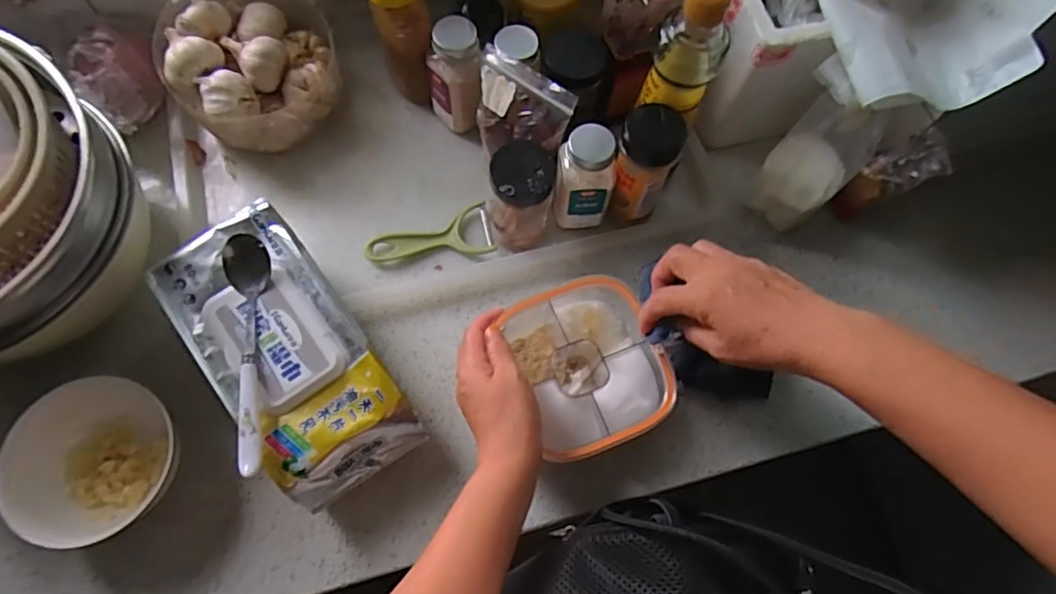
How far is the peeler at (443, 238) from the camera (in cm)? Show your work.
Edge pixels: (365, 257), (490, 225)
True size across the line of sight ≈ 12.9 cm
Size in pixels = √((490 - 365)² + (257 - 225)²) = 129 px
Focal length ≈ 590 px
Distance = focal length × true size / size in pixels = 590 × 12.9 / 129 = 59.0 cm
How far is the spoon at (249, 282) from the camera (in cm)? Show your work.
Edge pixels: (246, 233), (246, 478)
True size across the line of sight ≈ 18.5 cm
Size in pixels = 478 - 233 = 245 px
Distance = focal length × true size / size in pixels = 590 × 18.5 / 245 = 44.6 cm
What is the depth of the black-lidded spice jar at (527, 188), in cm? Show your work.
Edge pixels: (522, 139), (522, 250)
True size across the line of sight ≈ 10.5 cm
Size in pixels = 250 - 139 = 111 px
Distance = focal length × true size / size in pixels = 590 × 10.5 / 111 = 55.8 cm
